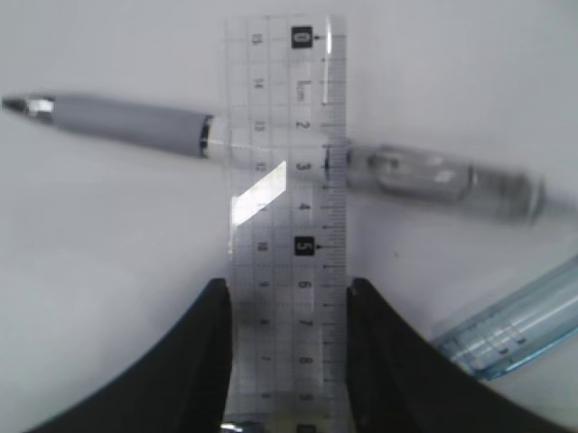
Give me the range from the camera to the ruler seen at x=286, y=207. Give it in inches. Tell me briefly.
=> The estimated depth of the ruler seen at x=286, y=207 from the camera is 4.5 inches.
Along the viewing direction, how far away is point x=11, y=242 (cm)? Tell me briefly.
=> Seen from the camera, point x=11, y=242 lies at a depth of 13.0 centimeters.
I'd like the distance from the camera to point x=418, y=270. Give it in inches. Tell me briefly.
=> Point x=418, y=270 appears at a camera distance of 4.8 inches.
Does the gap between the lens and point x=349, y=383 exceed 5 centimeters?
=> yes
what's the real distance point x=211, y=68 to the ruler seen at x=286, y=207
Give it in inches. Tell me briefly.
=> The Euclidean distance from point x=211, y=68 to the ruler seen at x=286, y=207 measures 1.7 inches.
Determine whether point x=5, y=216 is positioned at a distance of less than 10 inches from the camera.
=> yes
